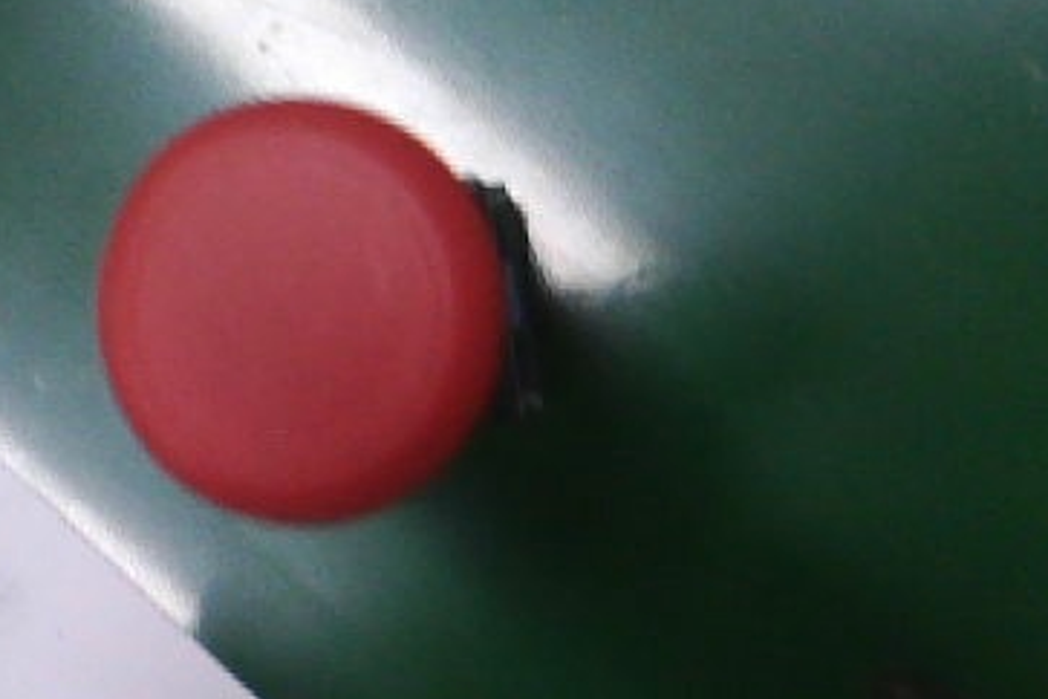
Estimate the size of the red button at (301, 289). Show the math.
Physical span ≈ 3.1 cm
Endpoints: (301, 102), (301, 521)
Span in pixels = 521 − 102 = 419 px
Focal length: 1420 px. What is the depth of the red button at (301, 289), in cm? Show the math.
Depth = focal length × physical span / span in pixels = 1420 × 3.1 / 419 = 10.5 cm
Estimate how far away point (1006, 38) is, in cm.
18.7
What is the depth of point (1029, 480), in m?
0.190
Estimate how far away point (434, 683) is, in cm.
20.4
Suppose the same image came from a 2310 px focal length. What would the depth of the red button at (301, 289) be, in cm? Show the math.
Depth = focal length × physical span / span in pixels = 2310 × 3.1 / 419 = 17.1 cm
